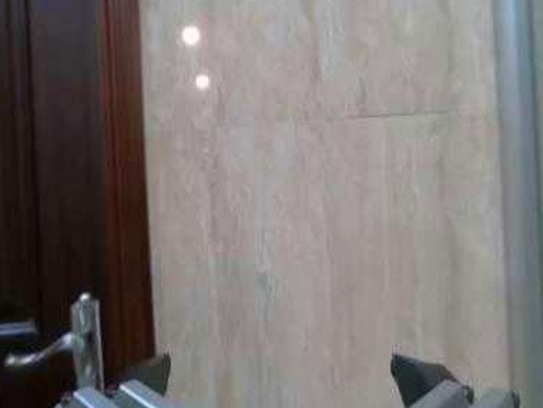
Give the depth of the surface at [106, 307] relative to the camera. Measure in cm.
61
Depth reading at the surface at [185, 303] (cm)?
63
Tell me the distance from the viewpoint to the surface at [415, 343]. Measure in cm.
66
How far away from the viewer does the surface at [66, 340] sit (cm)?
66
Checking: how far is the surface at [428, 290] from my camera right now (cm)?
66
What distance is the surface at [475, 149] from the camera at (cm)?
68
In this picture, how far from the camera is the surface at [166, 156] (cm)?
64
